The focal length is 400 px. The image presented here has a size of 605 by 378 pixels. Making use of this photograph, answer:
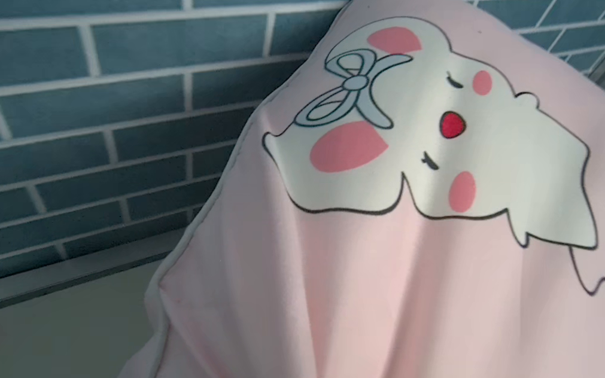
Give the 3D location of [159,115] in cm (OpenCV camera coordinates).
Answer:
(-11.3, -5.4, 32.1)

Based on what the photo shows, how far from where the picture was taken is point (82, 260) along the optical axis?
16.00 inches

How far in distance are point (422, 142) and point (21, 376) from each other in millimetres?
368

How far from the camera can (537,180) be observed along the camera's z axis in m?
0.16

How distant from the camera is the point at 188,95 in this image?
31.8 cm

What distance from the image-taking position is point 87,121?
0.977ft

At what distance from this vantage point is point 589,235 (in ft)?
0.51

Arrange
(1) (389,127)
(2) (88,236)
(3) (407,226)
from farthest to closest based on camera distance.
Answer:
(2) (88,236) > (1) (389,127) > (3) (407,226)

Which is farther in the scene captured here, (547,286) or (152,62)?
(152,62)

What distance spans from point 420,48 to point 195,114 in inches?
7.75

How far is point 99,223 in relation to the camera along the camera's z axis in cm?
38.9

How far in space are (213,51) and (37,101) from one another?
0.12 m

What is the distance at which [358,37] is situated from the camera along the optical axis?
0.756 ft

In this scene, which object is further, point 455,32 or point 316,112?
point 455,32

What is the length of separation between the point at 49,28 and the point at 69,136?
3.33 inches

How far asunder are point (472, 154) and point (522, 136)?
1.31 inches

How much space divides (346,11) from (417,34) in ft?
0.28

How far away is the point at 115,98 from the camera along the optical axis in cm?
29.2

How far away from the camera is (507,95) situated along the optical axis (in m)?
0.19

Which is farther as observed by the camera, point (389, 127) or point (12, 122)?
point (12, 122)

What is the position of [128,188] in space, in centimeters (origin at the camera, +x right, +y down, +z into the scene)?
(-15.7, -0.1, 36.8)

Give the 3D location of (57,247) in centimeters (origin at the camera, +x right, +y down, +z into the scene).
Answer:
(-23.3, 5.3, 38.9)

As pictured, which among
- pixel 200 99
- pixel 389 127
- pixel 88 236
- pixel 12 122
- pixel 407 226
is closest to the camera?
pixel 407 226
